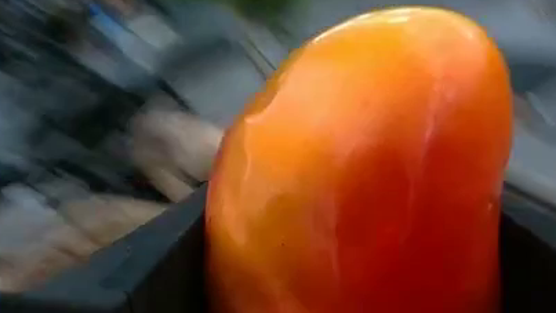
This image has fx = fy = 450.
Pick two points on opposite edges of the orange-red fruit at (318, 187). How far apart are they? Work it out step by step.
Actual size ~ 6.2 cm
Edges: (209, 187), (500, 187)
Size in pixels = 500 - 209 = 291 px
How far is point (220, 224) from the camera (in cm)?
9.3
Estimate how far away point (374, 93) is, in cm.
8.6
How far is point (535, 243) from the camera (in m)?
0.08
